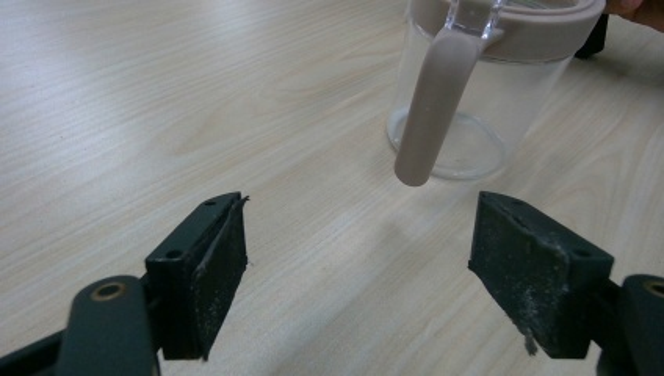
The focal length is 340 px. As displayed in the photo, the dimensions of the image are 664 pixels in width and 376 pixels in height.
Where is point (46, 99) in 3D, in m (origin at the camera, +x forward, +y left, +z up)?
(0.228, 0.194, 0.060)

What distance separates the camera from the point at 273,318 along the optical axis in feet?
0.466

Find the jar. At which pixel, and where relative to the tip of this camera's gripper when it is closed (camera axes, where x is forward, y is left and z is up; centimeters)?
[470,101], offset (4.5, -5.5, 4.8)

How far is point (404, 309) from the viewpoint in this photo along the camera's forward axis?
5.81 inches

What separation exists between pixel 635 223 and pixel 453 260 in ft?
0.365

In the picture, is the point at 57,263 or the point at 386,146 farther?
the point at 386,146

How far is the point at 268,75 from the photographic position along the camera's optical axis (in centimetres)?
26.2

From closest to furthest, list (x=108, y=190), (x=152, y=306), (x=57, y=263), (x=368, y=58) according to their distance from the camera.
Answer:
(x=152, y=306)
(x=57, y=263)
(x=108, y=190)
(x=368, y=58)

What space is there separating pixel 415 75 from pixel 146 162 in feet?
0.515

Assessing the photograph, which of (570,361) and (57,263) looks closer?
(570,361)

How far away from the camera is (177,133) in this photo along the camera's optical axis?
0.698 ft

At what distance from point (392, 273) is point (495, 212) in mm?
79

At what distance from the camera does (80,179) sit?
184 millimetres

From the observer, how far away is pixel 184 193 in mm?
182

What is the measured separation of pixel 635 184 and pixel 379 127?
0.522 ft

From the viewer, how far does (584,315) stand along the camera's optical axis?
0.222 ft

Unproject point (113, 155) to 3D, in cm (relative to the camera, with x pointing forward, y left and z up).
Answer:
(19.7, 12.8, 1.9)

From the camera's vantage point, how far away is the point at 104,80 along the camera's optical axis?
0.247m
